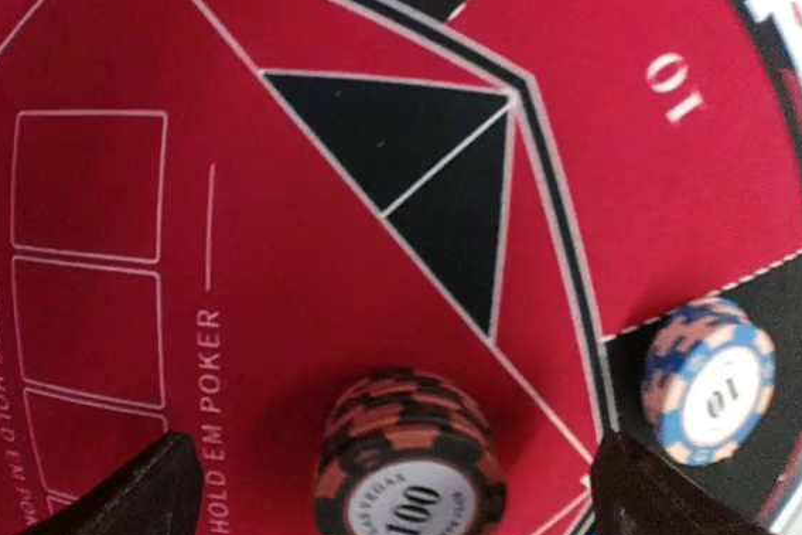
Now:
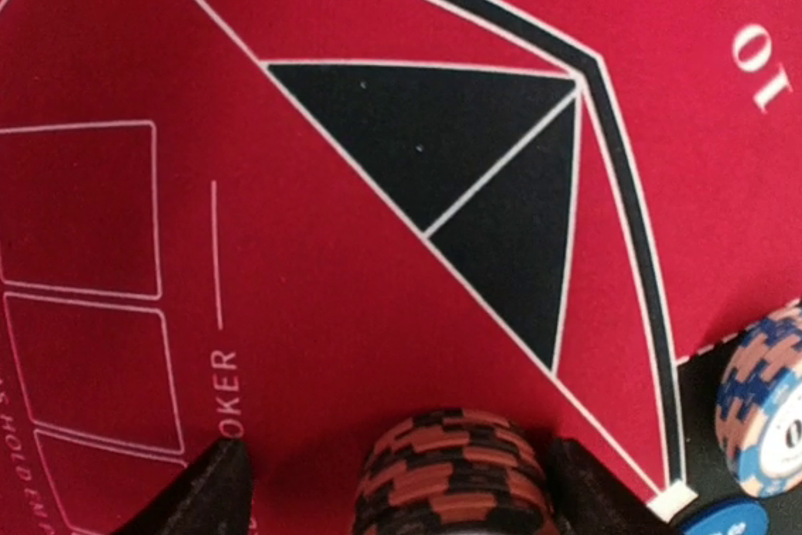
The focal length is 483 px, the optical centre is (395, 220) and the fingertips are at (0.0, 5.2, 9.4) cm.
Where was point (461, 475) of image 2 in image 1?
[409, 412]
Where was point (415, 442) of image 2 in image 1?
[371, 390]
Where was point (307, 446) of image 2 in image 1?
[276, 399]
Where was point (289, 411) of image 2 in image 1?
[262, 365]
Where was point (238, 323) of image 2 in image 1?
[223, 285]
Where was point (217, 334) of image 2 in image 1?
[204, 295]
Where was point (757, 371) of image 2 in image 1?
[675, 346]
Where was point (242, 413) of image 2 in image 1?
[220, 368]
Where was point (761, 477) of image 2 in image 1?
[687, 444]
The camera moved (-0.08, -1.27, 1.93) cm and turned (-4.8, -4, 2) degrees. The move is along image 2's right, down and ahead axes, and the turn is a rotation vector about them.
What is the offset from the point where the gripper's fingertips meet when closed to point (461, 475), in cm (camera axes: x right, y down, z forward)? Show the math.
In image 1: (409, 412)
Lens distortion: too large to triangulate
Depth by eye ≈ 7.5 cm
Right of the camera ≈ 1.1 cm
Down from the camera ≈ 4.4 cm
From the fingertips = (right, down, depth) − fingertips = (1.1, 4.4, 7.5) − (0.0, 5.2, 9.4) = (1.1, -0.8, -1.9) cm
Between the fingers? maybe
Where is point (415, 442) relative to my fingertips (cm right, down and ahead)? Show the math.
In image 1: (371, 390)
Lens distortion: too large to triangulate
Depth by eye ≈ 8.5 cm
Right of the camera ≈ 0.4 cm
Down from the camera ≈ 4.2 cm
From the fingertips = (right, down, depth) − fingertips = (0.4, 4.2, 8.5) − (0.0, 5.2, 9.4) = (0.4, -1.0, -0.9) cm
Between the fingers? maybe
